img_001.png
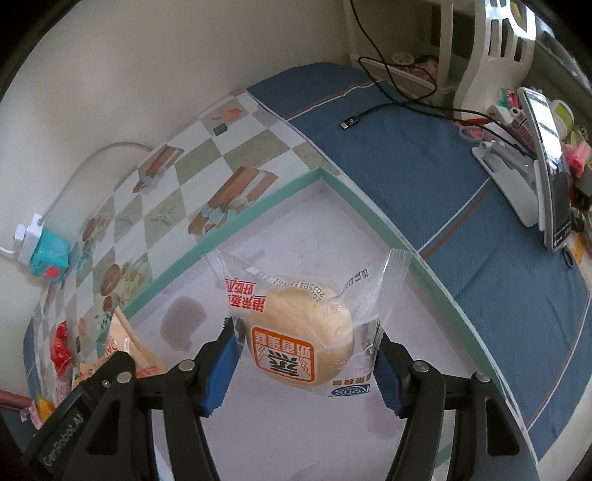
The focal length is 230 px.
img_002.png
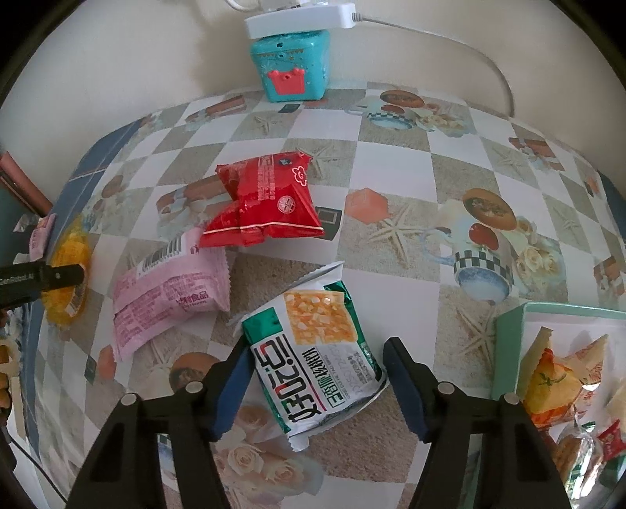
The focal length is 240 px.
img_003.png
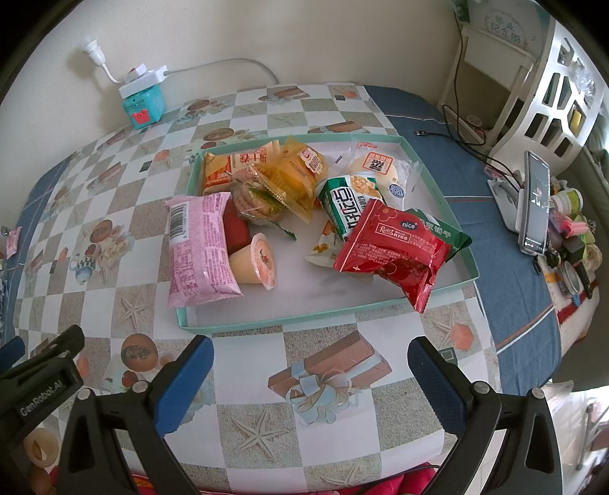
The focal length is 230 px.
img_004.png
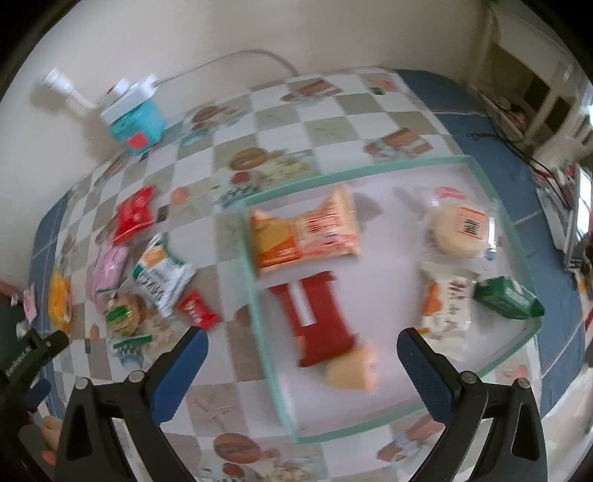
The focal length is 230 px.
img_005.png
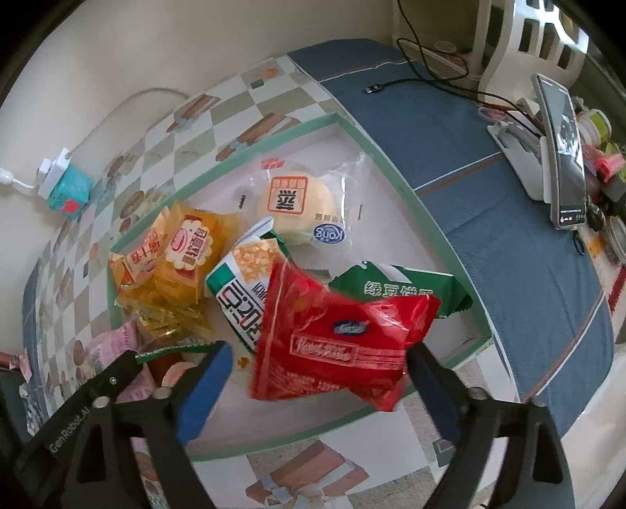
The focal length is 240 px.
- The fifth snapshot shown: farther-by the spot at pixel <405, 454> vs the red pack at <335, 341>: 27 millimetres
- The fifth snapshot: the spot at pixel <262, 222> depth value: 147 millimetres
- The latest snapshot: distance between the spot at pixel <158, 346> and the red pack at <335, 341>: 137 millimetres
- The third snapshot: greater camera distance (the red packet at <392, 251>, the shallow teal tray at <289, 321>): The shallow teal tray
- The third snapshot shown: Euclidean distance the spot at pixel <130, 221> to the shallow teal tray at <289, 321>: 256 millimetres
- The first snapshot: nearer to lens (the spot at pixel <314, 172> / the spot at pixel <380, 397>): The spot at pixel <380, 397>
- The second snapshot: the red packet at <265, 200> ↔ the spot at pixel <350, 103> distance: 193 millimetres
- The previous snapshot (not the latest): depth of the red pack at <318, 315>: 174 millimetres
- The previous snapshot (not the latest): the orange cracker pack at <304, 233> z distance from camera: 184 millimetres
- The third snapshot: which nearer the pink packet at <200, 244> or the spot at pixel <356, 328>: The pink packet at <200, 244>
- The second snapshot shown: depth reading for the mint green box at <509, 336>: 99 millimetres
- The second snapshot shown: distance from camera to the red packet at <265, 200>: 120 millimetres
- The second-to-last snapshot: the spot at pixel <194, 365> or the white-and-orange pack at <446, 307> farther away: The white-and-orange pack at <446, 307>
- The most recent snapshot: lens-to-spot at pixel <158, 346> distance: 147 millimetres
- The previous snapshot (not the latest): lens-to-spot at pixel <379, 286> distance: 202 millimetres
